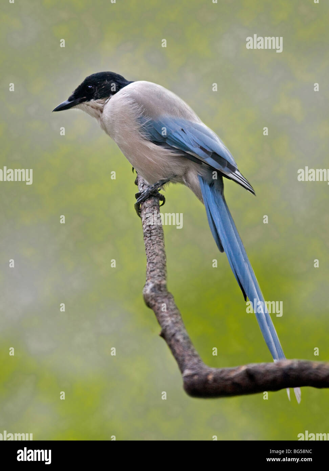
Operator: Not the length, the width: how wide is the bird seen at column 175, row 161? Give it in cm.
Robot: 8.1 cm
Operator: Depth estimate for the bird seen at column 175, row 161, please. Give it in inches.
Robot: 21.1 in
